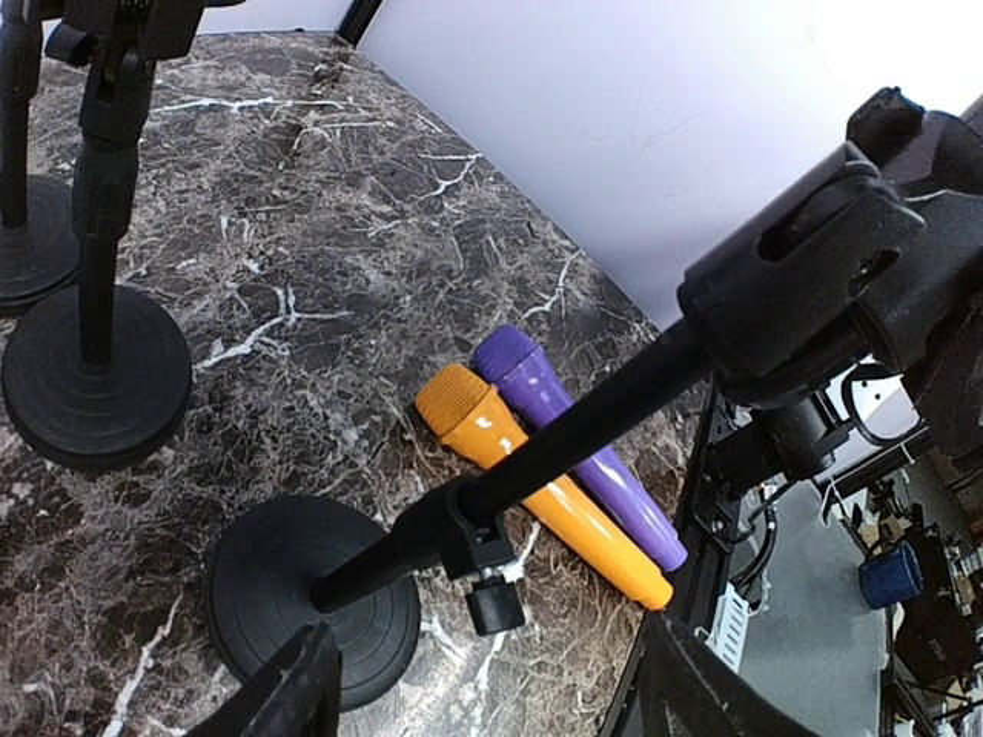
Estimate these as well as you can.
For the longest reach from an image edge to the stand near (39, 246), should the arm enter from the left or right edge?
[A] right
[B] left
Answer:
A
To reach the stand near (39, 246) from the image centre, should the gripper move away from or towards the image's left edge?
[A] towards
[B] away from
Answer:
A
